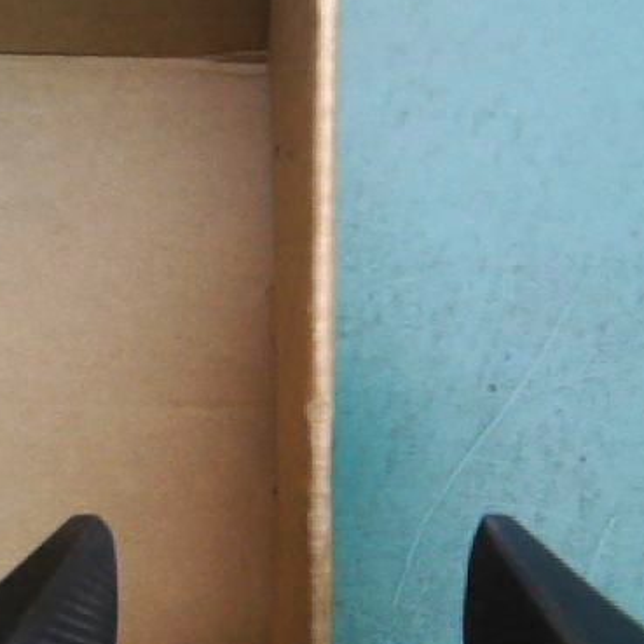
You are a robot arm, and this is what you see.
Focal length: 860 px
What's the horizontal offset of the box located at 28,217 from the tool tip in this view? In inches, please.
2.7 in to the left to line up with the box located at 28,217.
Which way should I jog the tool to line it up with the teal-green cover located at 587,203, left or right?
My answer: right.
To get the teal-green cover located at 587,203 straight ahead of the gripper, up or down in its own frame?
To aim directly at the teal-green cover located at 587,203, the end effector must shift, in its own frame, up.
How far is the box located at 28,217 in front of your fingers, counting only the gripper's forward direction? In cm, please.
About 12.5 cm.
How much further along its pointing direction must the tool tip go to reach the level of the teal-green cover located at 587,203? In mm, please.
Roughly 129 mm.
